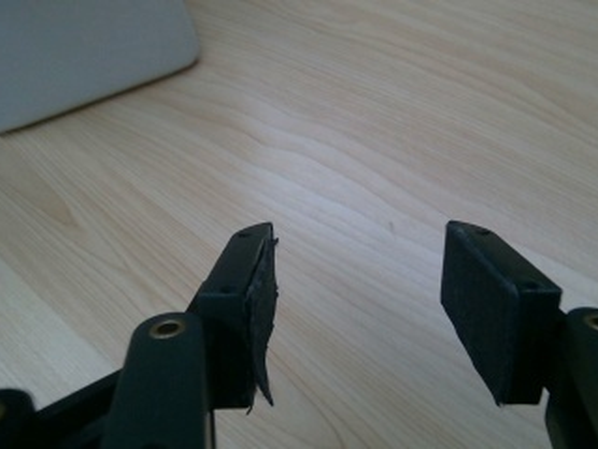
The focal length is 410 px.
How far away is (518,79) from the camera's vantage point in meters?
0.247

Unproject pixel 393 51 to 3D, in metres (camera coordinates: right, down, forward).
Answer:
(0.065, -0.119, 0.274)

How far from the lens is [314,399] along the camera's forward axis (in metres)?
0.179

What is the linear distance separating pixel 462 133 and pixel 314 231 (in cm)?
10.6

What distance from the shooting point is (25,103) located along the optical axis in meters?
0.273

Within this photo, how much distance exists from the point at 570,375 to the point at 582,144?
207mm

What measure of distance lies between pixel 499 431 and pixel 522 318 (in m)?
0.125

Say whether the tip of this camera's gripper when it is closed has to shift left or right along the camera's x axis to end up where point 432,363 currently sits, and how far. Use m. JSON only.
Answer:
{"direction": "right", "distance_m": 0.043}

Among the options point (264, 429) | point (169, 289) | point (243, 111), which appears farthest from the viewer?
point (243, 111)

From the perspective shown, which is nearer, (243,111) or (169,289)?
(169,289)

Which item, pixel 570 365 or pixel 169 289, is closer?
pixel 570 365

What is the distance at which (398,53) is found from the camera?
0.273 meters

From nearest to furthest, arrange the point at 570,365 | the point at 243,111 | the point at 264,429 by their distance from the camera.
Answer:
the point at 570,365, the point at 264,429, the point at 243,111

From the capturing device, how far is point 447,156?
228 mm

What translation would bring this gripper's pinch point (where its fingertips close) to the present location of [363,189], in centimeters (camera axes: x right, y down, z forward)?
(2.0, -2.6, 11.4)

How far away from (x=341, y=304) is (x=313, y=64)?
0.560ft

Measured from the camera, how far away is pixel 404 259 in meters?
0.203

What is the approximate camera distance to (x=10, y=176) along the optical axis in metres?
0.272

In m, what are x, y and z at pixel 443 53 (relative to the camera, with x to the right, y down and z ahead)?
(0.098, -0.115, 0.267)

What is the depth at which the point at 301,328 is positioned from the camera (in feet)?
0.640

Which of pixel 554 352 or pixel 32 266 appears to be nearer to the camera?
pixel 554 352

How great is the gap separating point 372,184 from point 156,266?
127 mm

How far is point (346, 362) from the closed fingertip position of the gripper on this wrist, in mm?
92

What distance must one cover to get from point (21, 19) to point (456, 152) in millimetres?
253

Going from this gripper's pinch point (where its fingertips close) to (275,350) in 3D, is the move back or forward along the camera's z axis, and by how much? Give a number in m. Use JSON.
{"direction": "forward", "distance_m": 0.081}

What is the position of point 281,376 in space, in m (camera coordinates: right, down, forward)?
(-0.008, 0.070, 0.186)

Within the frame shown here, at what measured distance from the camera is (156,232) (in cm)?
23.4
